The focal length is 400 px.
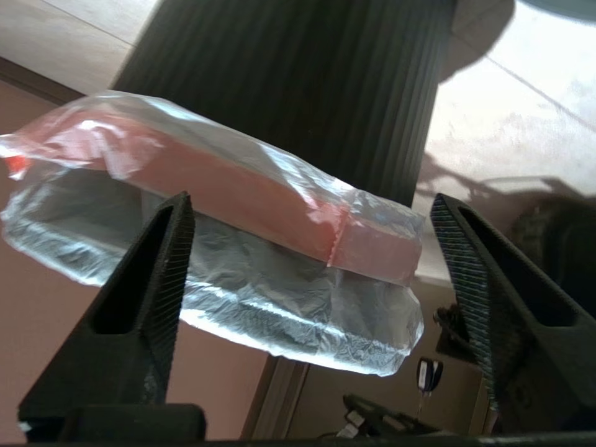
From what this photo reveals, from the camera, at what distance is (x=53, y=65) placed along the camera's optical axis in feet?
2.330

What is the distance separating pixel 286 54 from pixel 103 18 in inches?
17.02

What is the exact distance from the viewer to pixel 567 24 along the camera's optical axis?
30.4 centimetres

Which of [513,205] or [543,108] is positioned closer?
[543,108]

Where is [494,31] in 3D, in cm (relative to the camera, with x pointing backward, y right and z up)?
(-33.3, 16.1, 15.8)

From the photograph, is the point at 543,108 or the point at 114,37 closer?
the point at 543,108

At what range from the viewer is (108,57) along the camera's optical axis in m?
0.623

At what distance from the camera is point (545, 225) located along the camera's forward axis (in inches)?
20.82

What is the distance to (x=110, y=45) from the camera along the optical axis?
0.588 m

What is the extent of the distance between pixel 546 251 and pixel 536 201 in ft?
0.336

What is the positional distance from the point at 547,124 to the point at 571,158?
0.234 feet

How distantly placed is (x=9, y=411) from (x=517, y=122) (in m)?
0.917

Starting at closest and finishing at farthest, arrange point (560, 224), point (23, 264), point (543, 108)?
point (543, 108), point (560, 224), point (23, 264)

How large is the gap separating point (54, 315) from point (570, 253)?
85.0 cm

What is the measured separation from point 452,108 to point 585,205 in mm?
257

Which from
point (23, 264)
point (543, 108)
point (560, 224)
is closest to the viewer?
point (543, 108)

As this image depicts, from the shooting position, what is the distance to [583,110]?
1.246 feet

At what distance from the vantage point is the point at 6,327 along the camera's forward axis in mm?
706

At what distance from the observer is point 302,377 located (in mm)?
942

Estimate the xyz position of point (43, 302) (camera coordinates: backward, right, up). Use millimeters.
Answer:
(-732, -483, -150)

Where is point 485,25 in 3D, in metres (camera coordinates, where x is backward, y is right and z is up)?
(-0.331, 0.153, 0.163)

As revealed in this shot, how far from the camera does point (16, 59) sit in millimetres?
731
